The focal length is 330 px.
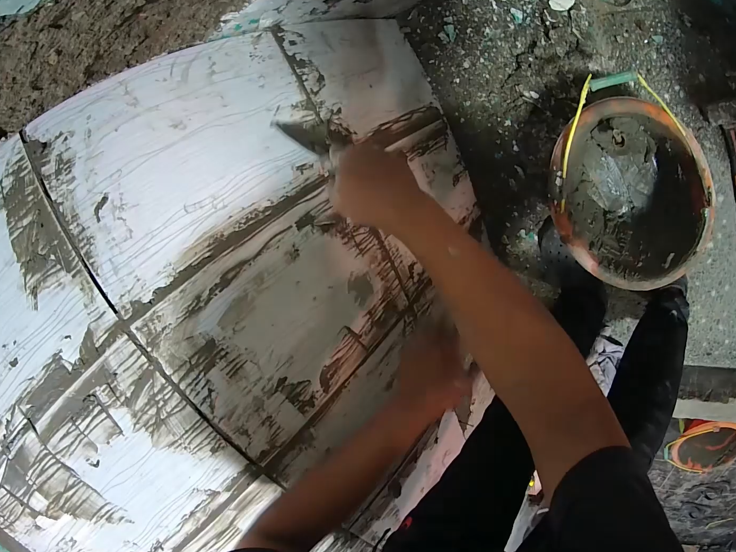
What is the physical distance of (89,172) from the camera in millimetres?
226

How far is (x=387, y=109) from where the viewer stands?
1.737ft

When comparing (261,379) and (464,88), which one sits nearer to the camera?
(261,379)

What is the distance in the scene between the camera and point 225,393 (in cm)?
33.5

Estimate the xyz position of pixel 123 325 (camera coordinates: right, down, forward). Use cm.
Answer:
(-24.6, 4.7, 26.0)

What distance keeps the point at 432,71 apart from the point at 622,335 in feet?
2.592

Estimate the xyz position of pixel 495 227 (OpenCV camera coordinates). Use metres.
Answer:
(0.315, -0.121, 0.757)

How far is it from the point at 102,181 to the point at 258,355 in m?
0.269

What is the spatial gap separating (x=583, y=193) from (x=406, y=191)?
1.492ft

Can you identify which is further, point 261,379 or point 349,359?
point 349,359

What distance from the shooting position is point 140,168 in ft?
0.880

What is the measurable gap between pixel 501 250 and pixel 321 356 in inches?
22.15

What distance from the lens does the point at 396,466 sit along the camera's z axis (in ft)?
1.809

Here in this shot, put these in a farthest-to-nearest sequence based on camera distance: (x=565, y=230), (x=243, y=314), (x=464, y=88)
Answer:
(x=464, y=88) > (x=565, y=230) > (x=243, y=314)

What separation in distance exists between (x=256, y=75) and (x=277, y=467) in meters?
0.528

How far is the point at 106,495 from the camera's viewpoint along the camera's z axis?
21.4 cm

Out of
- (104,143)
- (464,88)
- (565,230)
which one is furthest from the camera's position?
(464,88)

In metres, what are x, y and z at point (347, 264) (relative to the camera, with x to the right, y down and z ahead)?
(-0.029, -0.017, 0.467)

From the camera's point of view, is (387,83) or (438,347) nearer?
(438,347)

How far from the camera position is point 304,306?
1.366 ft

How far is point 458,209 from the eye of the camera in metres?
0.666

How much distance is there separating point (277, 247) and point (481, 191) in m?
0.540

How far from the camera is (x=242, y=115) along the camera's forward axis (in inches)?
13.68
